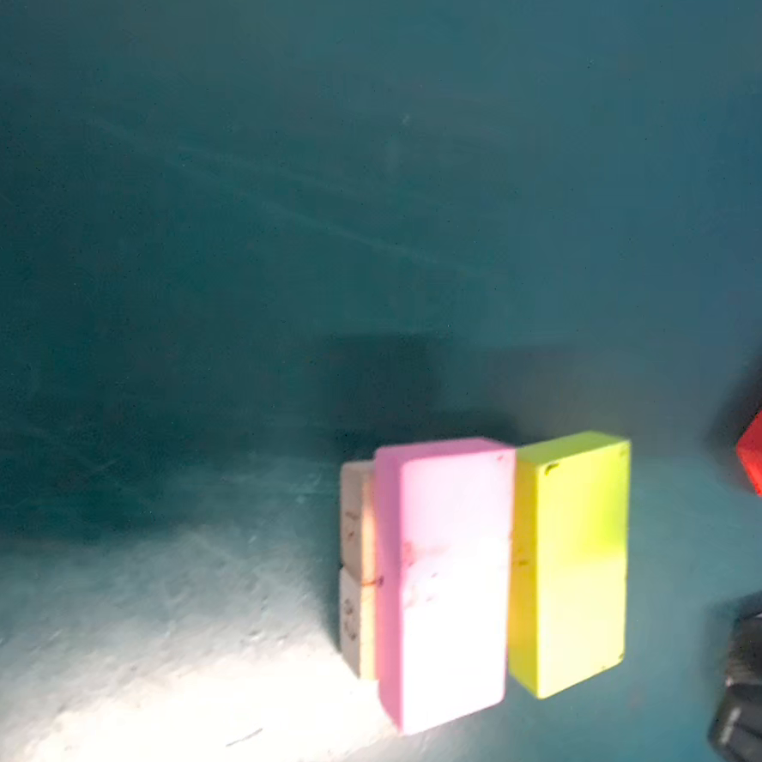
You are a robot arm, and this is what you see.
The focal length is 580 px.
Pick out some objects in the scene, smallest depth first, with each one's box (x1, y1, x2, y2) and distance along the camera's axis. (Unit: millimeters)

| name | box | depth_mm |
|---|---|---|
| pink block | [373, 438, 516, 735] | 126 |
| wooden block | [340, 461, 378, 584] | 137 |
| wooden block | [339, 568, 377, 680] | 138 |
| yellow-green block | [508, 432, 631, 698] | 147 |

